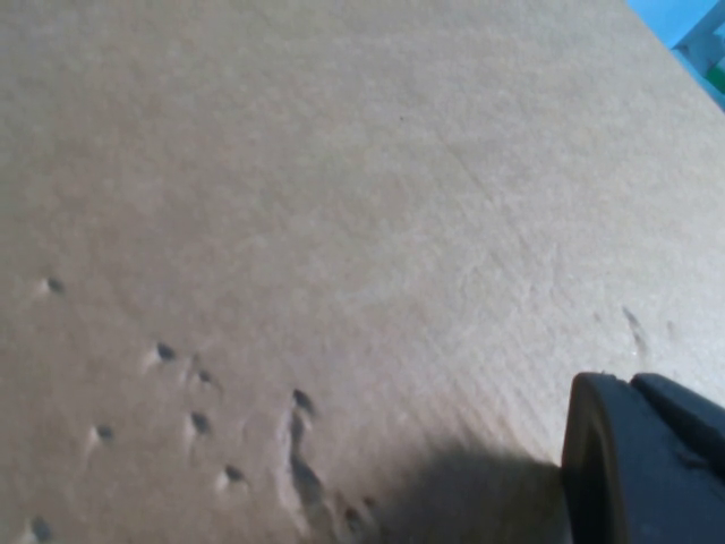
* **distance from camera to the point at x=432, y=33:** 18.2 cm.
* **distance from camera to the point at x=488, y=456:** 11.6 cm.
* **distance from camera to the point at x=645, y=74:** 23.2 cm.
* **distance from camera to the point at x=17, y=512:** 7.9 cm.
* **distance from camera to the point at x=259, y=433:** 9.8 cm.
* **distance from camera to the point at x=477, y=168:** 15.9 cm.
